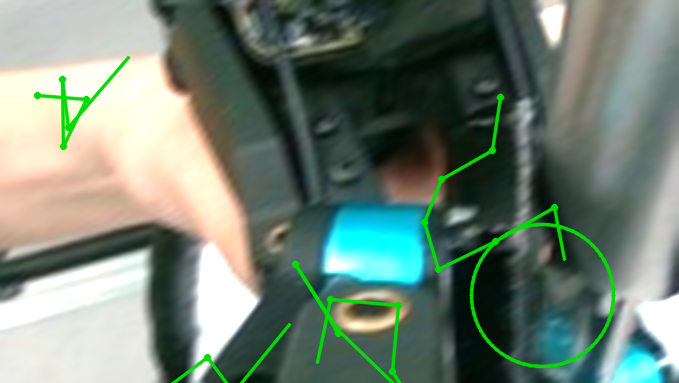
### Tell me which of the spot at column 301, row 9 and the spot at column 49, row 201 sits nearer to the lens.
spot at column 301, row 9

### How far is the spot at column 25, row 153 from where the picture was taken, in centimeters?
28.8

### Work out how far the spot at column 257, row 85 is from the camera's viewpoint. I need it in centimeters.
16.7

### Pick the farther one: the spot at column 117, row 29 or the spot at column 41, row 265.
spot at column 117, row 29

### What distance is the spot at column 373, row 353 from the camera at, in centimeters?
6.5

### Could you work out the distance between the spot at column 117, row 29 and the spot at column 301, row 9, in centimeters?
230.0

